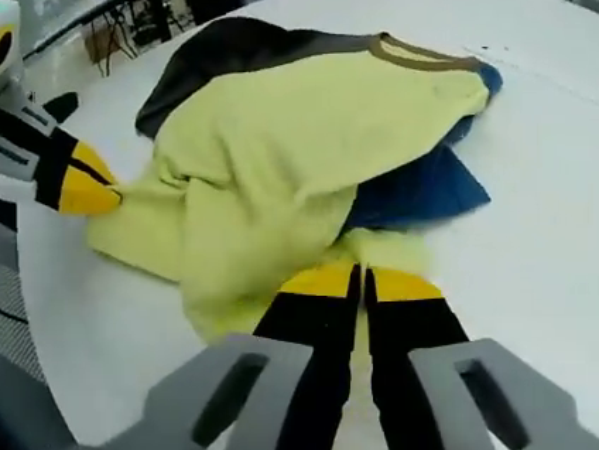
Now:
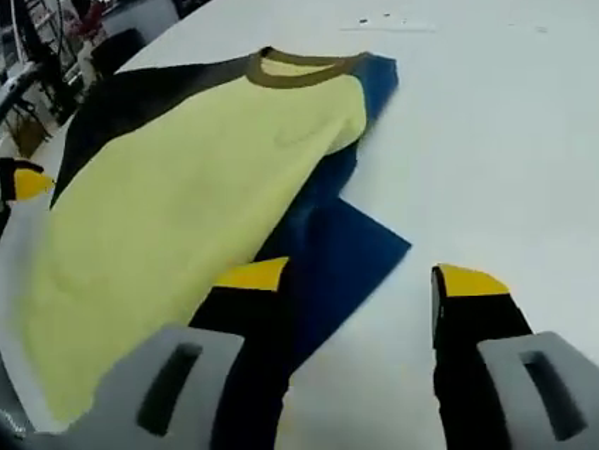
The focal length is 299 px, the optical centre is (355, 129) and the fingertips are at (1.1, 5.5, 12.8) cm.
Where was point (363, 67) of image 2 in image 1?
[476, 68]
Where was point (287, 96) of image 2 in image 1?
[406, 75]
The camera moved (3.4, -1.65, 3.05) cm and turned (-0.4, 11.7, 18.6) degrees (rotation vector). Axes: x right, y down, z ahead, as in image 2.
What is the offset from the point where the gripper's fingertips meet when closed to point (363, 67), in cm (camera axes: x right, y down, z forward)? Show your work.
Match in image 1: (476, 68)
Lens distortion: too large to triangulate
Depth by eye ≈ 26.3 cm
Right of the camera = (x - centre x) · depth / focal length = (363 - 355) · 26.3 / 299 = 0.7 cm
Down from the camera = (y - centre y) · depth / focal length = (67 - 129) · 26.3 / 299 = -5.5 cm
Offset = (right, down, depth) - fingertips = (0.7, -5.5, 26.3) - (1.1, 5.5, 12.8) = (-0.4, -11.0, 13.5) cm
Between the fingers? no
